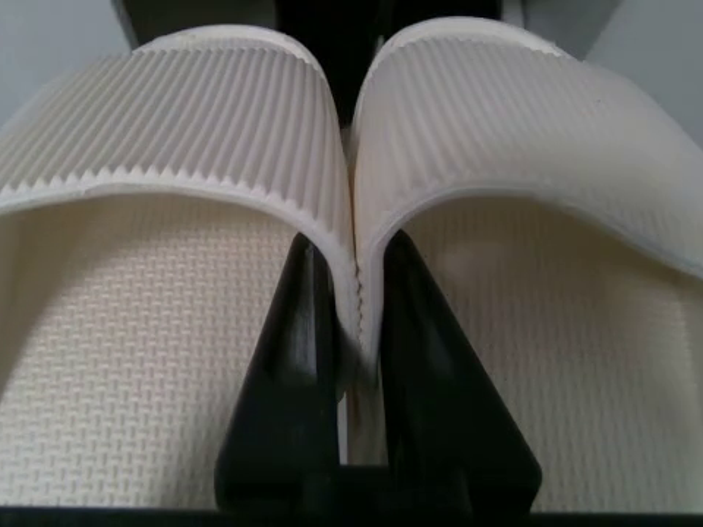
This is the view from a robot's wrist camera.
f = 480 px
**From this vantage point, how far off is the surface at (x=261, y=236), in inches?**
Its depth is about 5.1 inches.

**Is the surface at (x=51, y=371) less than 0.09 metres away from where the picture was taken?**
no

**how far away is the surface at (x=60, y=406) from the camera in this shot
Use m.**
0.114 metres.

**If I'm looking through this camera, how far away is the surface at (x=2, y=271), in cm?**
It's roughly 12.0 centimetres from the lens.

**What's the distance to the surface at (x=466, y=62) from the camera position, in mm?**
140 millimetres.

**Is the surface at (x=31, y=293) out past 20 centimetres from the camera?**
no

